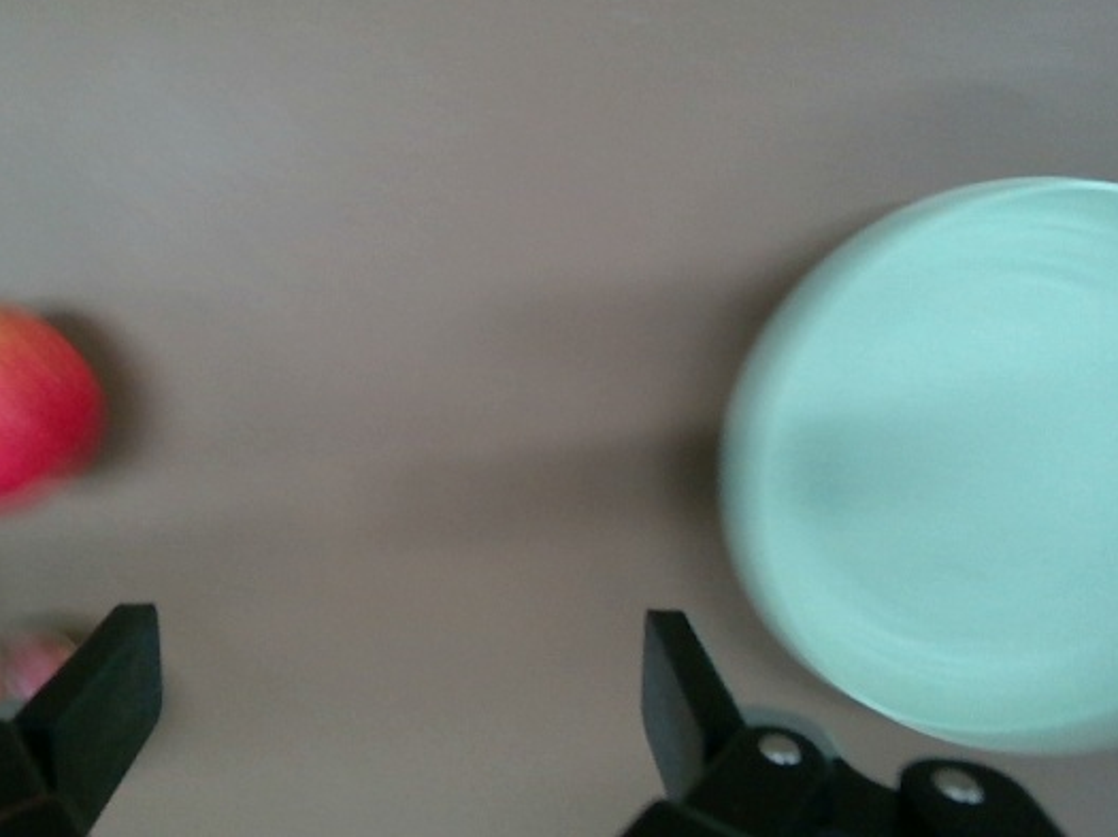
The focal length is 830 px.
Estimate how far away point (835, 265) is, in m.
0.323
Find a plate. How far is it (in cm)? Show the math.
Pixel: (948, 452)
Edges: (929, 199), (929, 733)
Apparent size = 733 - 199 = 534 px
Real size ≈ 21.1 cm
Distance from the camera = focal length · real size / apparent size = 830 · 21.1 / 534 = 32.8 cm
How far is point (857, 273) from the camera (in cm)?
30.6
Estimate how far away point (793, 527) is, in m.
0.325
